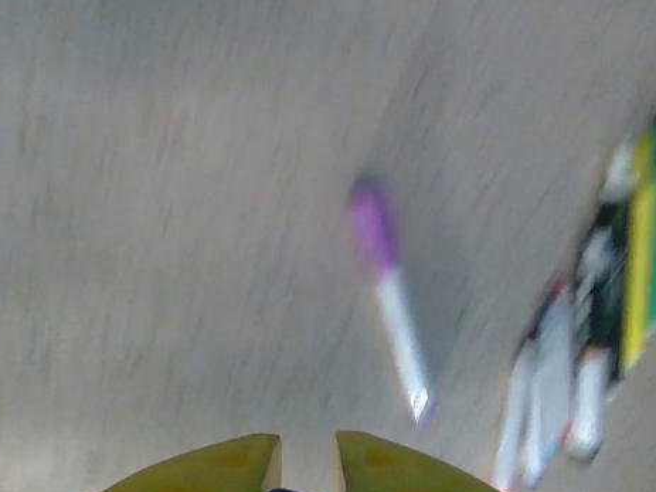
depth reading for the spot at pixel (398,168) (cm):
22
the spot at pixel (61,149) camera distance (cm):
16
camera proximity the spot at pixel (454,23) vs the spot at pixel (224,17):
spot at pixel (224,17)
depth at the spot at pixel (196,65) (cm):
18
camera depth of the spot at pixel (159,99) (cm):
17
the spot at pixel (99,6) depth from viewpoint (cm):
16
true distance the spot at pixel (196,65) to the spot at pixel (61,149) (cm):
5
